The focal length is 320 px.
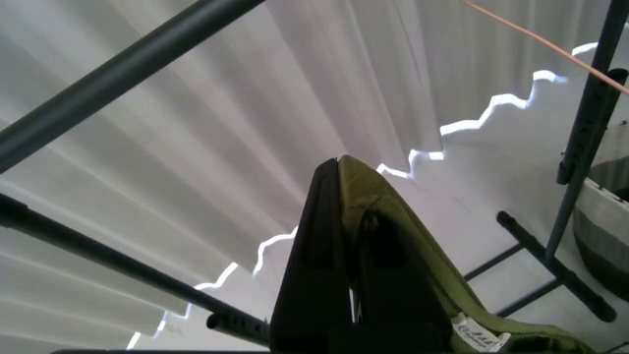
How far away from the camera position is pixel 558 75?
138.0 cm

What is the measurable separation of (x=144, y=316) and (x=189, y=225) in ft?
1.926

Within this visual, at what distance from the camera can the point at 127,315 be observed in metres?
1.380

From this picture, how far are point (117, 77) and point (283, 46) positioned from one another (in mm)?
730

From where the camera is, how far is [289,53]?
92.4 cm

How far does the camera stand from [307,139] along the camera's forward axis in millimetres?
1165

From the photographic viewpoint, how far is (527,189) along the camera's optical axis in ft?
3.835

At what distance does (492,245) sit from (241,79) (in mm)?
1012

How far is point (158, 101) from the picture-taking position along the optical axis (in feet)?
2.878

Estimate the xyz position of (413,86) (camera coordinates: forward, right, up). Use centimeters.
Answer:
(116.3, 36.1, 34.0)

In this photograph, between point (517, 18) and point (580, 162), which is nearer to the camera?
point (580, 162)

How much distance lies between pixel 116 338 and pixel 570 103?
88.73 inches

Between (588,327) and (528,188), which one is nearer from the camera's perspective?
(588,327)

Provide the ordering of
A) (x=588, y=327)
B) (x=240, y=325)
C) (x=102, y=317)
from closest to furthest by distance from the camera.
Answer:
(x=240, y=325)
(x=588, y=327)
(x=102, y=317)

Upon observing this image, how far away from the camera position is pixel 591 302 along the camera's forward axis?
90.0 cm

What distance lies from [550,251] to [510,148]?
49.7 centimetres

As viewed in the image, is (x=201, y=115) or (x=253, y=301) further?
(x=253, y=301)

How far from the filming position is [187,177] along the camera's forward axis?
1084mm

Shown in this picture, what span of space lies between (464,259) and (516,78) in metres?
0.808

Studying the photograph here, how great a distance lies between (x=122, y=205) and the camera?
1044mm

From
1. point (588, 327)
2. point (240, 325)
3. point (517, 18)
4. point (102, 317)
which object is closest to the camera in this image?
point (240, 325)

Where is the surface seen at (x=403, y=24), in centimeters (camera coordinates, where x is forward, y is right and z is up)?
(99.3, 27.8, 48.7)

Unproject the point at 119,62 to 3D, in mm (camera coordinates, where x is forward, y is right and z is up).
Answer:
(241, -152, 90)
